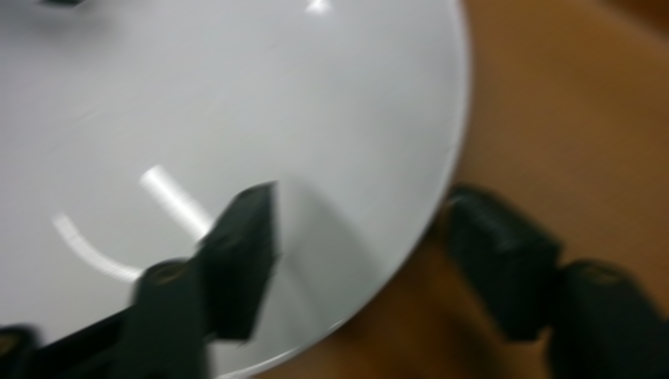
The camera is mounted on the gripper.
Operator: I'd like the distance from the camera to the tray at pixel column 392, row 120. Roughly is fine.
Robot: 11 cm
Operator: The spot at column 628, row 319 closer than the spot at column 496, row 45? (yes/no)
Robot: yes
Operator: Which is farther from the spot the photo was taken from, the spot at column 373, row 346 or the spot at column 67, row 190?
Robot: the spot at column 67, row 190
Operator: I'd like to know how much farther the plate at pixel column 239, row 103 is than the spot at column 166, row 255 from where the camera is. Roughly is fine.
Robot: 2 cm
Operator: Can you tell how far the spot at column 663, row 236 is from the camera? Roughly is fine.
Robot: 10 cm
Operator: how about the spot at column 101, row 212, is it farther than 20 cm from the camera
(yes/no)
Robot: no
